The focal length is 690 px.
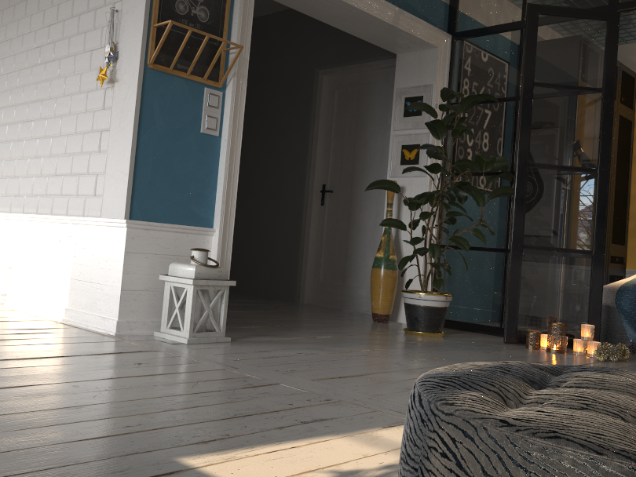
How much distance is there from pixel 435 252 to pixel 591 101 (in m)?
1.48

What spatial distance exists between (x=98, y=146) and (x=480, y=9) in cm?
327

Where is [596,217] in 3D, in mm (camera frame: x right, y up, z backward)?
(1872, 141, -4663)

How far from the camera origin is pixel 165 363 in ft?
9.47

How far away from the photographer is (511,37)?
207 inches

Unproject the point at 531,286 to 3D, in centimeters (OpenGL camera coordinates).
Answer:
(142, -32, -465)

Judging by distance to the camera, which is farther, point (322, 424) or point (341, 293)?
point (341, 293)

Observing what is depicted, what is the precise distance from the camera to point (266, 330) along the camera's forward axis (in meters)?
4.32

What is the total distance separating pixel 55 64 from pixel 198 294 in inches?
71.6

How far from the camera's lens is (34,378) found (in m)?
2.39

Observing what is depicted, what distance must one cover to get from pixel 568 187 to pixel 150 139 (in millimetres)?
2769

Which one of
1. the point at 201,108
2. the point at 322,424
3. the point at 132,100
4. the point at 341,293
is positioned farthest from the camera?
the point at 341,293

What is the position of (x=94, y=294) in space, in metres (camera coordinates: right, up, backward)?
(-1.20, -0.30, -3.76)

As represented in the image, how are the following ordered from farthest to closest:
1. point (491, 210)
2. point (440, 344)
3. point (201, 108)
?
point (491, 210) → point (440, 344) → point (201, 108)

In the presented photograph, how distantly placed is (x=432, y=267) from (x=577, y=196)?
3.55ft

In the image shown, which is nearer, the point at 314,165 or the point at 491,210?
the point at 491,210

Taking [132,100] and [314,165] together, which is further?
[314,165]

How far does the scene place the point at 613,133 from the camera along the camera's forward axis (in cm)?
675

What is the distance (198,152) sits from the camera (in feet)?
12.8

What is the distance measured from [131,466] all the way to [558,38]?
13.7 feet

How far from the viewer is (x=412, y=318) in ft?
15.6

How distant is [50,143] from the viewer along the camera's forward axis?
4196mm

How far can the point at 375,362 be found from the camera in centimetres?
340
